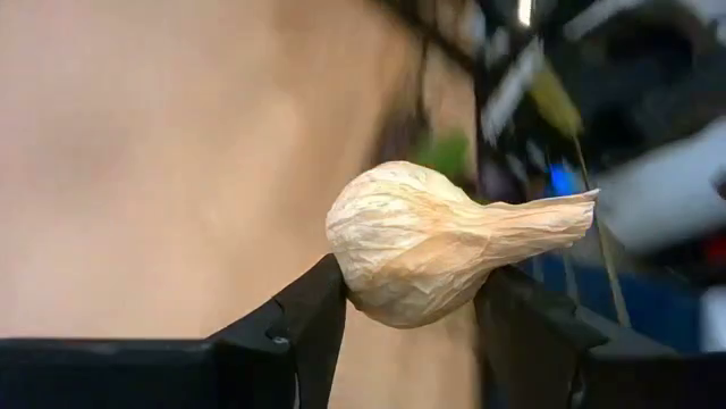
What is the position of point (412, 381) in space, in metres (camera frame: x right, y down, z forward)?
(0.038, 0.140, 0.297)

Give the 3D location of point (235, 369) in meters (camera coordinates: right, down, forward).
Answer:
(-0.015, 0.018, 0.041)

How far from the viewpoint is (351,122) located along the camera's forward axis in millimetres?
414

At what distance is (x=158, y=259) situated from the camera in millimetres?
232

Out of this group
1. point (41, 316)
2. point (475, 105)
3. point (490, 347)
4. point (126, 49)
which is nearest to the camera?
point (490, 347)

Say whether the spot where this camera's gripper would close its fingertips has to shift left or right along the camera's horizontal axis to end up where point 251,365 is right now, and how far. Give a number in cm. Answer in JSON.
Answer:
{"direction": "left", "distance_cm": 2.4}

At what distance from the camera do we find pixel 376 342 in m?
0.296

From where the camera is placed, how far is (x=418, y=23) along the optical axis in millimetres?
632

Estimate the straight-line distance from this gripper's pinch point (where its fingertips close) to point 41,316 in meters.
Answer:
0.197

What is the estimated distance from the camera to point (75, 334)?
192mm

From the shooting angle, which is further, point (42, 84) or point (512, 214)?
point (42, 84)

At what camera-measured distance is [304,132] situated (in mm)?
363

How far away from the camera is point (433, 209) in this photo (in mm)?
94

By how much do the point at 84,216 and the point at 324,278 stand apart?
20.7 centimetres

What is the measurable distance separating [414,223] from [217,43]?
341mm

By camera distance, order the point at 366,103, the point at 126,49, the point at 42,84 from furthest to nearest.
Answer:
the point at 366,103 > the point at 126,49 > the point at 42,84

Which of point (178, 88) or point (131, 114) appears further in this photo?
point (178, 88)

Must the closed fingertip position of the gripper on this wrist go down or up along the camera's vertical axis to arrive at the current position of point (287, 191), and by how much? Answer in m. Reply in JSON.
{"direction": "up", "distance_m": 0.034}

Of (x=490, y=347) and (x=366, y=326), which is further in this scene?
(x=366, y=326)

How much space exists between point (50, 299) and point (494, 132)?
0.565 metres

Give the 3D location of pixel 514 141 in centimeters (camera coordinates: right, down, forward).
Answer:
(23.3, -10.5, 57.6)

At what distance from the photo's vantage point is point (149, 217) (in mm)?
241

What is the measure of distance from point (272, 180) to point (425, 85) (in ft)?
1.137

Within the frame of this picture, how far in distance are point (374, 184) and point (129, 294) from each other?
190mm

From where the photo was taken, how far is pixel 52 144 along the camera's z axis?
227mm

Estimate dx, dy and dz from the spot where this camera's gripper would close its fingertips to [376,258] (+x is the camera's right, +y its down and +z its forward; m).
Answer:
(-0.008, -0.006, -0.017)

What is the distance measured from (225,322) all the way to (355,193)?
0.594ft
